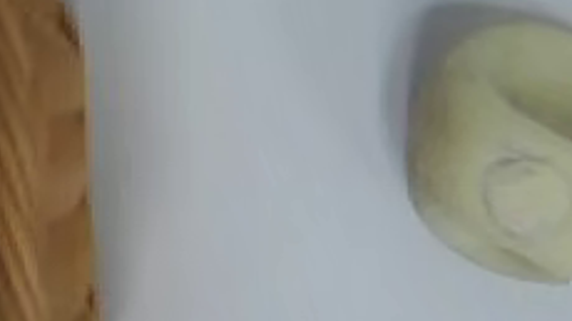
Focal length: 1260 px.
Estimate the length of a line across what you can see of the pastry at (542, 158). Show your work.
Physical span ≈ 6.2 cm
Edge pixels: (526, 280), (560, 23)
Span in pixels = √((560 - 526)² + (280 - 23)²) = 259 px
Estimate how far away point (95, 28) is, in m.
0.320
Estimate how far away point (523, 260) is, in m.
0.278
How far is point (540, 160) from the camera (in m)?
0.268
